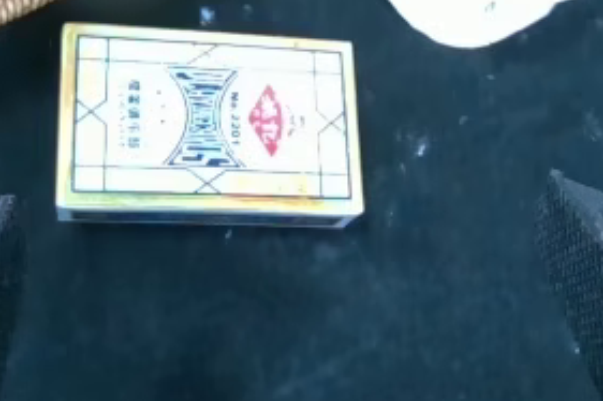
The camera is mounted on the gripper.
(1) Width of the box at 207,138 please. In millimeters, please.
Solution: 63 millimeters.
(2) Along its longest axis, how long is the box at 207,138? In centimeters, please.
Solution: 9.4 centimeters.
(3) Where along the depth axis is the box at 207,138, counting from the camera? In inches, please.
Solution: 8.6 inches.
